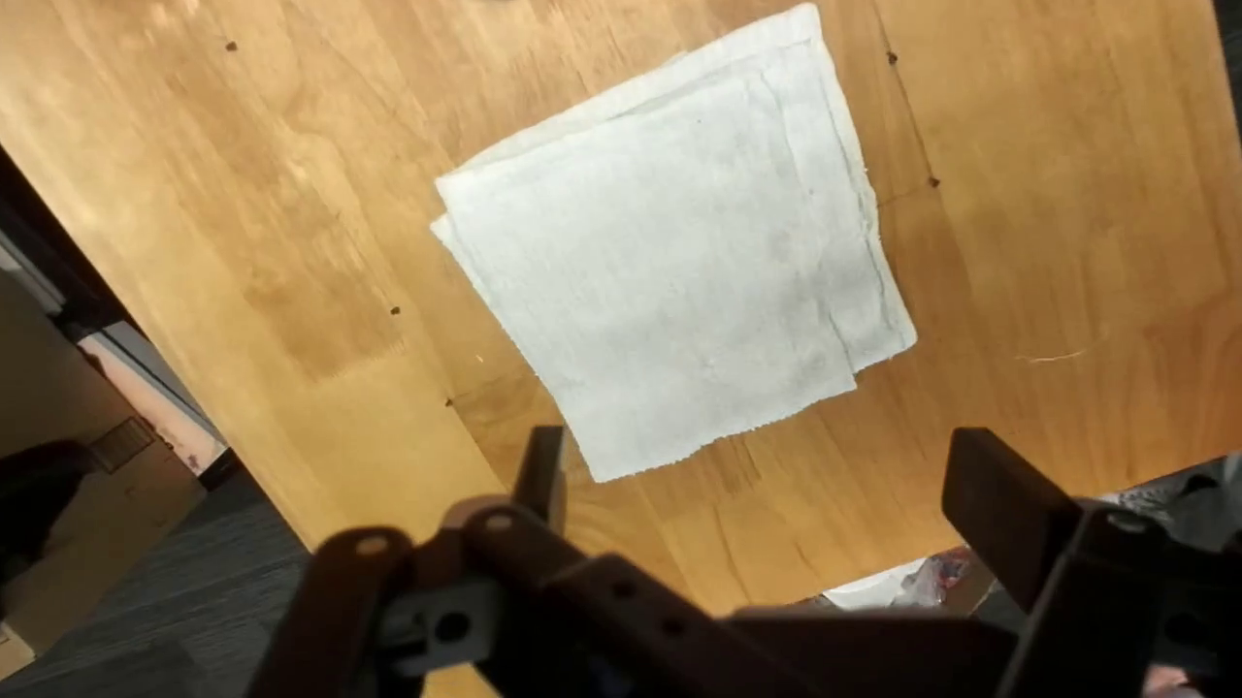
[request] Check whether the folded white fabric cloth at (x=670, y=252) measures more than 30 centimeters from side to side.
[reply] no
[request] Find the distance between the folded white fabric cloth at (x=670, y=252) and the camera. (in centimeters)
[reply] about 40 centimeters
